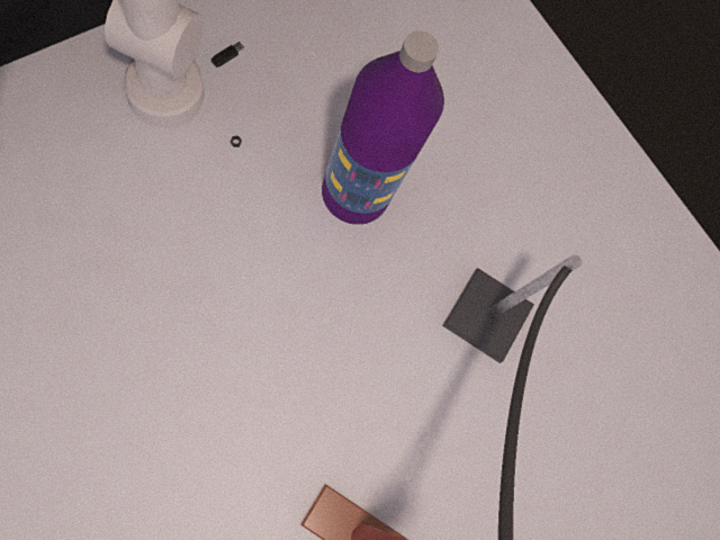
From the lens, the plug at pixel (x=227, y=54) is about 0.88 meters away.
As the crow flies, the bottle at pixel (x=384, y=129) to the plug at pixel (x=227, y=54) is 0.35 meters.
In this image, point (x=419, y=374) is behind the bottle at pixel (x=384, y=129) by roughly 0.18 meters.
